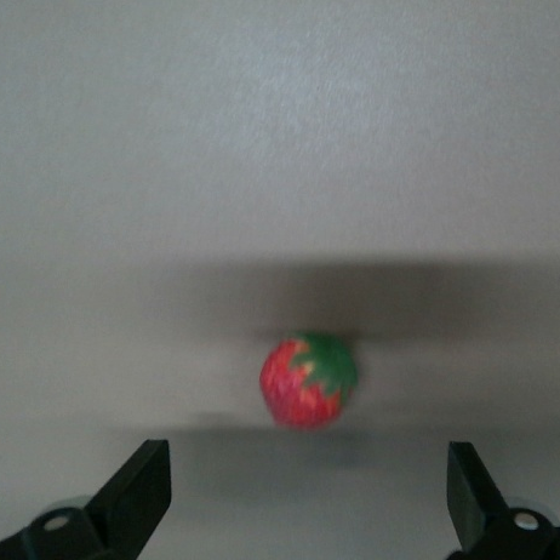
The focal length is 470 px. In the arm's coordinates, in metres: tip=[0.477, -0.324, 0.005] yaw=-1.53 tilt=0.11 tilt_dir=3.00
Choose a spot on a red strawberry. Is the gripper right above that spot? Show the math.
Red strawberry: at (309, 372)
Going straight down, the gripper lands at: (312, 432)
Offset right in the image ~ 0.001 m
Offset up in the image ~ 0.033 m
Image right, in the arm's axes = (cos(yaw), sin(yaw)) = (cos(-1.53), sin(-1.53)) = (0.041, -0.999)
Image up, in the arm's axes = (-sin(yaw), cos(yaw)) = (0.999, 0.041)
Move = offset right * image right + offset up * image up = 0.001 * (0.041, -0.999) + 0.033 * (0.999, 0.041) = (0.033, 0.000) m
Goal = tip + move = (0.477, -0.324) + (0.033, 0.000) = (0.510, -0.324) m
Distance to move = sqrt(0.033**2 + 0.000**2) = 0.033 m
Lined up (within 0.02 m)? 0.033 >= 0.02, so no
